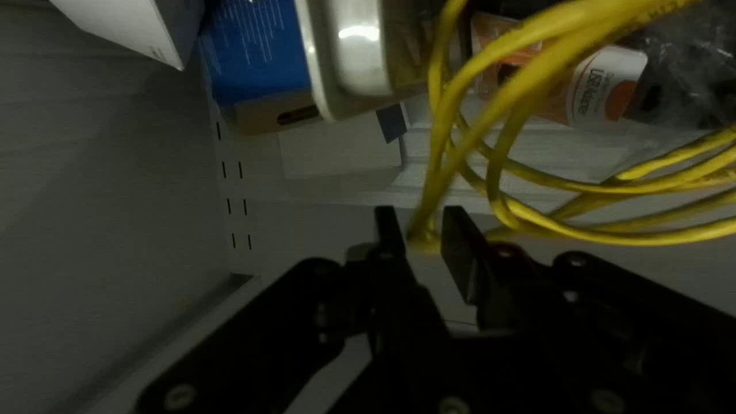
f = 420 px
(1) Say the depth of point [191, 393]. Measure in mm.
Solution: about 74mm
